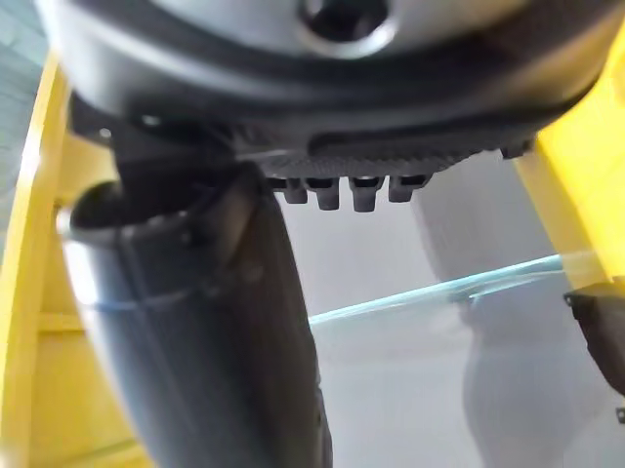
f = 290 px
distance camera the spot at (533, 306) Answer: ~155 mm
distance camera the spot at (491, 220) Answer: ~148 mm
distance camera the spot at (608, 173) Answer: ~98 mm
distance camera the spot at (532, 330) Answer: ~152 mm
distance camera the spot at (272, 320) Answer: ~61 mm
